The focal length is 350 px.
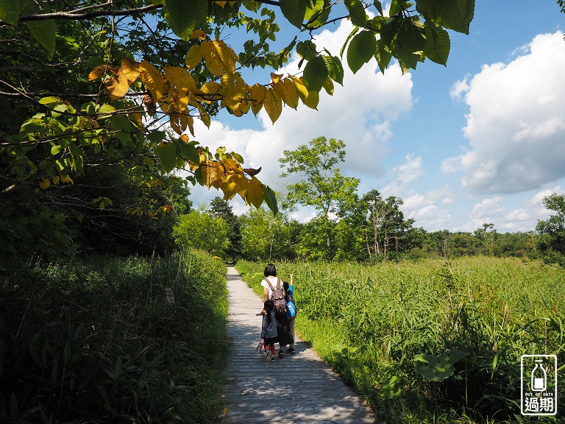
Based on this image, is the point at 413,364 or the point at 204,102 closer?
the point at 204,102

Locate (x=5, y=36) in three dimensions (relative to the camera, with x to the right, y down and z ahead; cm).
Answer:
(-351, -222, 439)

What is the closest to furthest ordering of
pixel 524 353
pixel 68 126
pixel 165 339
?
1. pixel 68 126
2. pixel 524 353
3. pixel 165 339

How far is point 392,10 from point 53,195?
5.76 meters

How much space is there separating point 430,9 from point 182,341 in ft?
17.3

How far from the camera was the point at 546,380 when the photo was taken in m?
3.16

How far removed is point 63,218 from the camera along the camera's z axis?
588 centimetres

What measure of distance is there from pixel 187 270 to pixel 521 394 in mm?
7988

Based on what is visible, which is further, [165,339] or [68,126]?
[165,339]

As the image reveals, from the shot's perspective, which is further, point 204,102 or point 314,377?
point 314,377

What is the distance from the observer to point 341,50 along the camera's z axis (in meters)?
1.63

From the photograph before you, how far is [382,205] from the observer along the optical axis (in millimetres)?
54031

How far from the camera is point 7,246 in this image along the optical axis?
4.66 m

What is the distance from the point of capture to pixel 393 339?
174 inches

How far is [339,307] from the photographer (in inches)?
323

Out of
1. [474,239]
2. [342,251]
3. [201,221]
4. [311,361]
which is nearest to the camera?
[311,361]

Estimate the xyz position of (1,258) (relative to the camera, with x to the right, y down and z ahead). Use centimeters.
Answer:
(-388, 64, 480)

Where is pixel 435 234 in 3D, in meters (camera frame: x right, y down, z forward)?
(34.06, 4.98, 77.06)

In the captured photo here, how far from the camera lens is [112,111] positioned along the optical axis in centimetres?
179

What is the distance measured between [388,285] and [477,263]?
10457 millimetres

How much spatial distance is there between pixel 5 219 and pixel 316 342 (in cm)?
547

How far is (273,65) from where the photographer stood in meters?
2.63

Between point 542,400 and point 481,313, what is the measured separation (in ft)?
4.63
